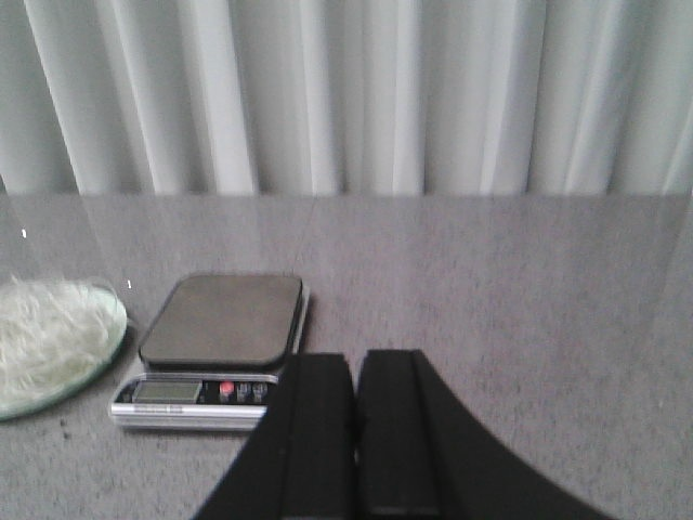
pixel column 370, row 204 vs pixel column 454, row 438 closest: pixel column 454, row 438
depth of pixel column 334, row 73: 0.769 metres
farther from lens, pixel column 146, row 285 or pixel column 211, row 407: pixel column 146, row 285
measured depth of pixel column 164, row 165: 0.860 metres
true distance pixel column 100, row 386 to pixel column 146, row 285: 0.167 metres
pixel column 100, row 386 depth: 0.499 metres
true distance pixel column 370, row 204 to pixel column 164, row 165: 0.339 metres
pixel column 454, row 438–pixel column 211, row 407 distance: 0.397 metres
